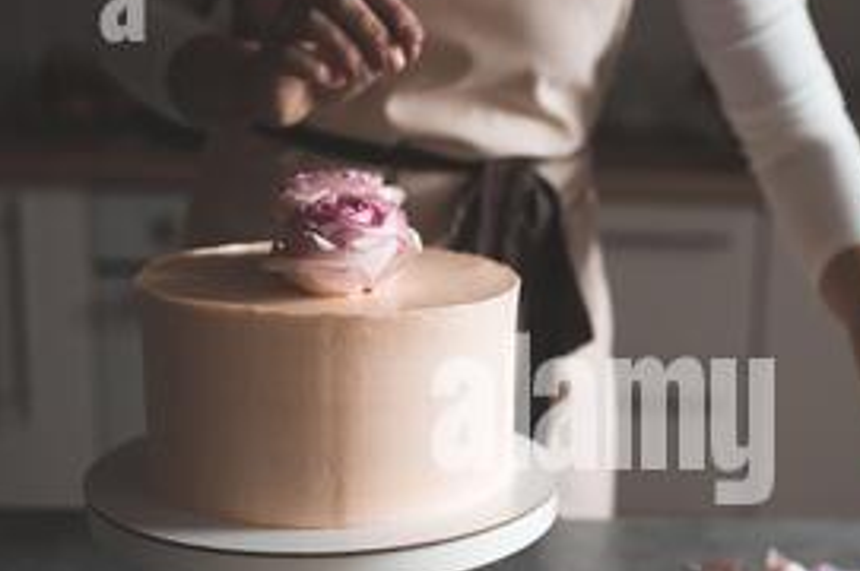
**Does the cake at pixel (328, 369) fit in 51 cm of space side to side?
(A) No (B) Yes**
B

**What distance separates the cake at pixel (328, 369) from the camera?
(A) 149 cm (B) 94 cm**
A

